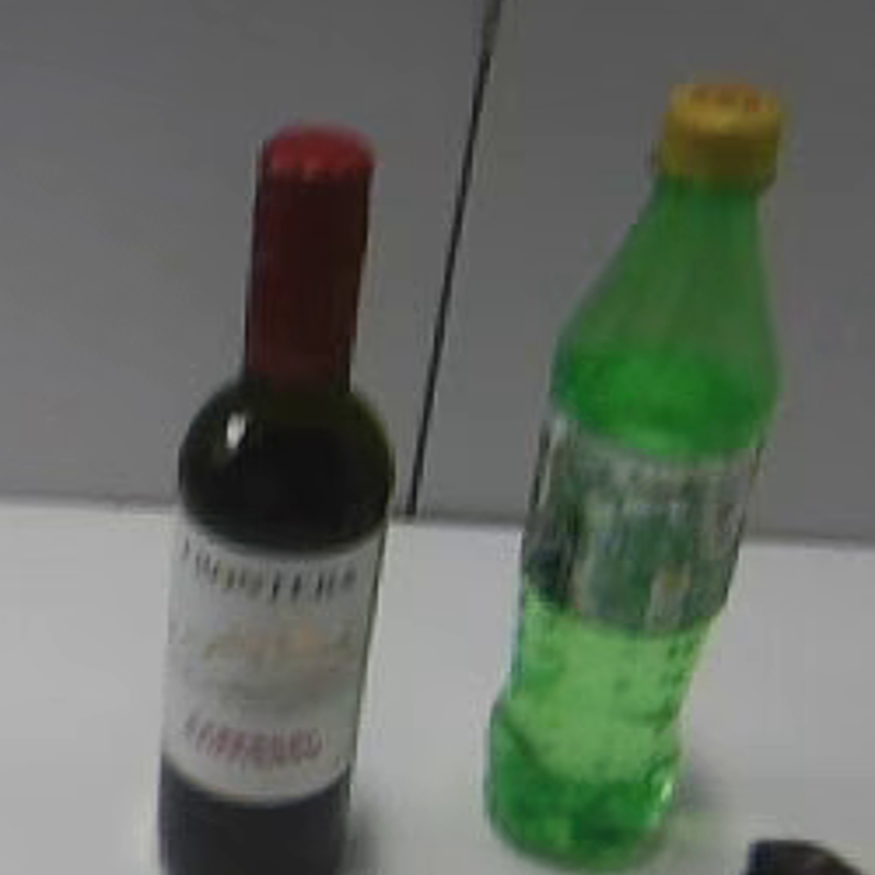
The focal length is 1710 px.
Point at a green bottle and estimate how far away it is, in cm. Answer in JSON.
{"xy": [666, 365], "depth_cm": 46.9}
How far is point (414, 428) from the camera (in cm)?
70.9
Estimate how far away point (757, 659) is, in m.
0.658
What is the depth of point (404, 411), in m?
0.706
